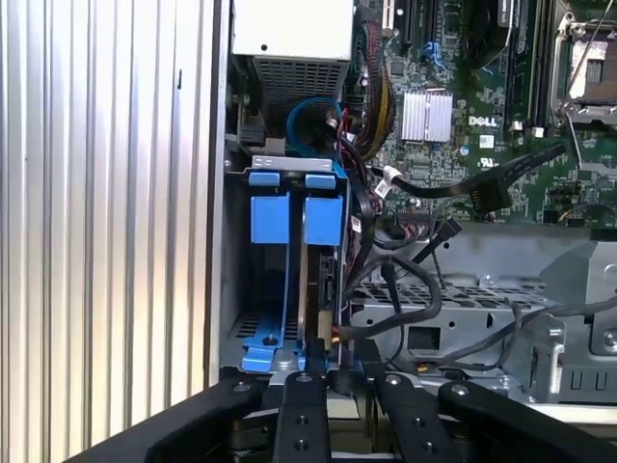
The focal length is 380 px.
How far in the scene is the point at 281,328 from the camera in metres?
0.28

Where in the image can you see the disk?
(320, 221)

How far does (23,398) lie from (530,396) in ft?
1.45

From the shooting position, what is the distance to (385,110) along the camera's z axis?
26.8 centimetres

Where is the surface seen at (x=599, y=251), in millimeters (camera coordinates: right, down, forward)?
(212, 11, 275)

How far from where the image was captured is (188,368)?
37.3cm

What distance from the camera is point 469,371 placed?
0.869 feet

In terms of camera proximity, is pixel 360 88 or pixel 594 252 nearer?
pixel 594 252

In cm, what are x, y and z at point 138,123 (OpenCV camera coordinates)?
(-16.1, -10.5, 35.7)

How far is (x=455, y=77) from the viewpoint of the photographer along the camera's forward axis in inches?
13.39

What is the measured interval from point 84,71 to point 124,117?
5.5 centimetres

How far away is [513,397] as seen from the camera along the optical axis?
24.2cm

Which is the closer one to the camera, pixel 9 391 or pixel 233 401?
pixel 233 401

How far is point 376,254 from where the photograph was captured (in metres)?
0.36

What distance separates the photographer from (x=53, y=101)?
35.2cm

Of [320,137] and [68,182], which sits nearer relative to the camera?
[320,137]

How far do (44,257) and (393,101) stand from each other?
34.6cm

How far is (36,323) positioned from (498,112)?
47.8cm
